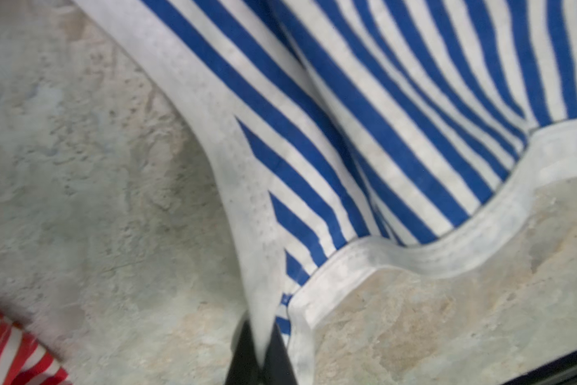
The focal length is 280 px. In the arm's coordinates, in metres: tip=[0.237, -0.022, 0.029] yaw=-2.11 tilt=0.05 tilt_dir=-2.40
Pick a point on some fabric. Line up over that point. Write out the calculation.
Fabric: pixel (395, 72)
Where the gripper would land: (251, 275)
Offset right in the picture ≈ 0.041 m
Offset up in the picture ≈ 0.076 m
Picture right, in the arm's axes = (cos(yaw), sin(yaw)) = (cos(-2.11), sin(-2.11)) = (-0.513, -0.858)
Picture up, in the arm's axes = (-sin(yaw), cos(yaw)) = (0.858, -0.513)
Move = offset right · picture right + offset up · picture up = 0.041 · (-0.513, -0.858) + 0.076 · (0.858, -0.513) = (0.044, -0.074) m
New position = tip + move = (0.237, -0.022) + (0.044, -0.074) = (0.281, -0.096) m
Distance to move = √(0.044² + (-0.074)²) = 0.086 m
Already lined up (within 0.02 m)? 0.086 ≥ 0.02, so no
